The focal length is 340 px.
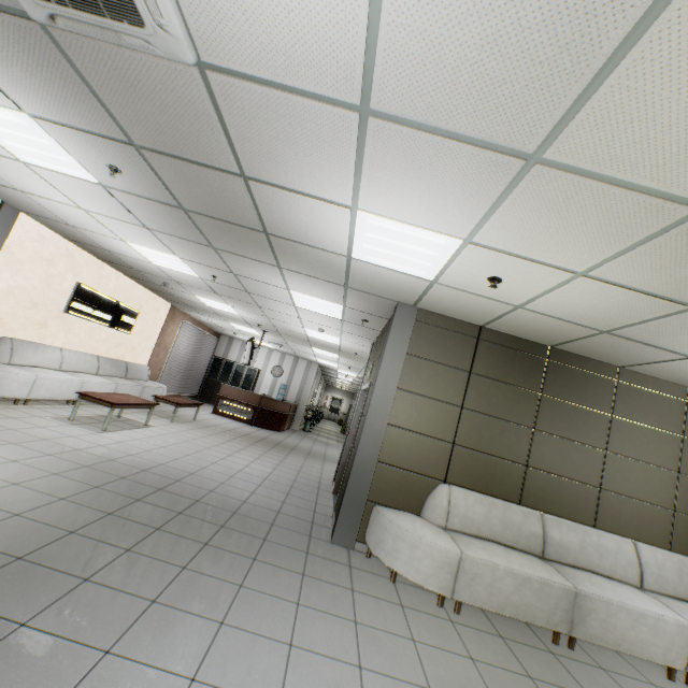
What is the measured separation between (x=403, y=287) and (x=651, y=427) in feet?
13.0

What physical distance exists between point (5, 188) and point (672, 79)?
7490 millimetres

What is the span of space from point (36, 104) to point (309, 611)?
4.75 meters

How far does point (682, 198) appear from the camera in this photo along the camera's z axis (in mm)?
1934

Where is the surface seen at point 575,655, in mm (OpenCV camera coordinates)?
(2286, 3071, 3395)

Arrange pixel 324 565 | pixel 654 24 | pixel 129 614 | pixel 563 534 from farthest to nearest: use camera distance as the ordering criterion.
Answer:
1. pixel 563 534
2. pixel 324 565
3. pixel 129 614
4. pixel 654 24

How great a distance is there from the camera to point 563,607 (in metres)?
3.50

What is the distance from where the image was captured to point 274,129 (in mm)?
2324

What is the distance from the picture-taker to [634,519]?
4.50 metres

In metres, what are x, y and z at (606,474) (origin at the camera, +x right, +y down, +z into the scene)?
(3.50, 1.74, 4.59)

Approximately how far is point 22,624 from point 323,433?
1675 centimetres

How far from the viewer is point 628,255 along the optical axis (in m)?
2.51

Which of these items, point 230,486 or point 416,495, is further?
point 230,486

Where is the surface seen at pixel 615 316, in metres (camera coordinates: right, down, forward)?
(2.73, -0.28, 3.46)

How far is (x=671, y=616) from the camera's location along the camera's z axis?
3.54 m

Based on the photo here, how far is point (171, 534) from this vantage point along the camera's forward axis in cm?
336

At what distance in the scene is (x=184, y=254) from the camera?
5.70m

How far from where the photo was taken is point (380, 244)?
3439 mm

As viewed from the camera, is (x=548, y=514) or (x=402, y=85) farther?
(x=548, y=514)

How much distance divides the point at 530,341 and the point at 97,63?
5.30m

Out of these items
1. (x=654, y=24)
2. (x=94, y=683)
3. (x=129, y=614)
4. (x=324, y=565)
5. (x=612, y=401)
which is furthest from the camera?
(x=612, y=401)

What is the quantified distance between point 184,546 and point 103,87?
3.79 m

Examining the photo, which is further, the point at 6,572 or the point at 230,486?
the point at 230,486
